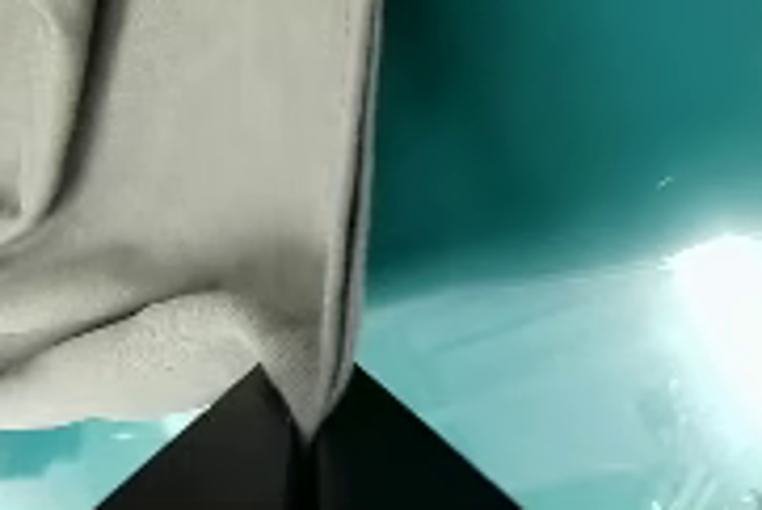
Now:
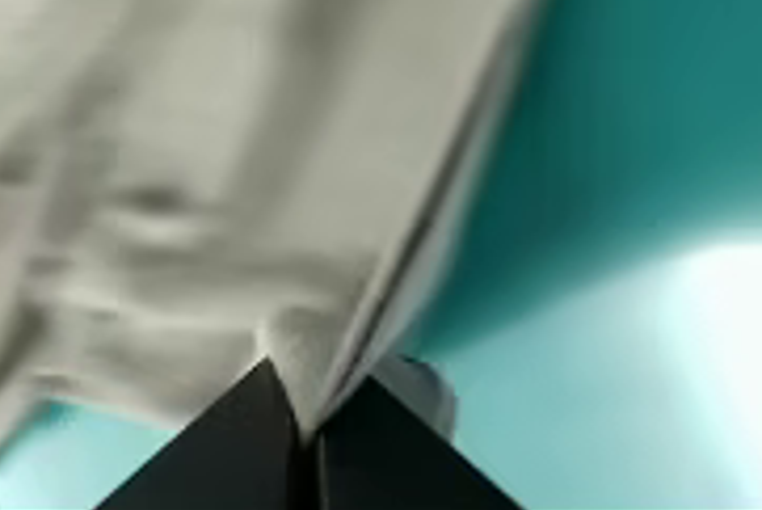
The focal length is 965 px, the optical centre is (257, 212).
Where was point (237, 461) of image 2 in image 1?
on the gripper
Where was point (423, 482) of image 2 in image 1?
on the gripper
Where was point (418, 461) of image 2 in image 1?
on the gripper
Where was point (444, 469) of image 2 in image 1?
on the gripper
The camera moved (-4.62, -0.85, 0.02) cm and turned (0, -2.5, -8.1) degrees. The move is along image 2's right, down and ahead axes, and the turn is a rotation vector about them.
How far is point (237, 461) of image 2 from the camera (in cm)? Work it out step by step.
Match in image 1: it moves with the camera, so can't triangulate
Estimated depth: about 11.7 cm
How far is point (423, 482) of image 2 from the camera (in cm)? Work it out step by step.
Match in image 1: it moves with the camera, so can't triangulate
Estimated depth: about 11.1 cm
